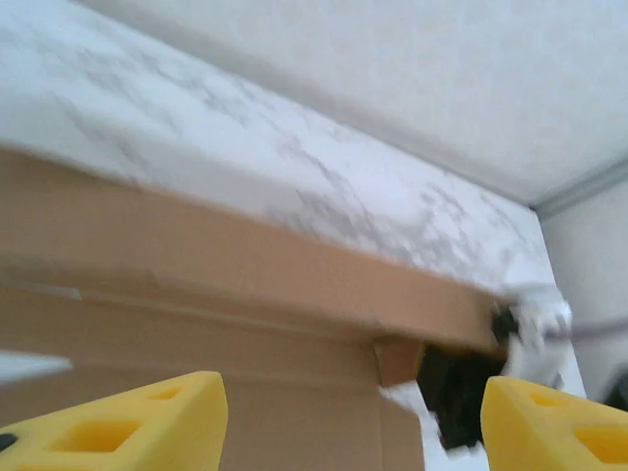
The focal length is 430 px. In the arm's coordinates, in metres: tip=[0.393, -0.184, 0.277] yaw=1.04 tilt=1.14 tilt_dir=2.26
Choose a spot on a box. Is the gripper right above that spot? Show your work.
Box: at (322, 447)
Spot straight below the gripper: (114, 462)
Error right in the image ≈ 0.161 m
Error up in the image ≈ 0.022 m
Image right, in the arm's axes = (cos(yaw), sin(yaw)) = (cos(1.04), sin(1.04)) = (0.506, 0.862)
Image up, in the arm's axes = (-sin(yaw), cos(yaw)) = (-0.862, 0.506)
Move = error right × image right + error up × image up = 0.161 × (0.506, 0.862) + 0.022 × (-0.862, 0.506) = (0.063, 0.150) m
New position = tip + move = (0.393, -0.184) + (0.063, 0.150) = (0.456, -0.034) m
Distance to move = √(0.063² + 0.150²) = 0.163 m
Lined up (within 0.02 m)? 0.163 ≥ 0.02, so no
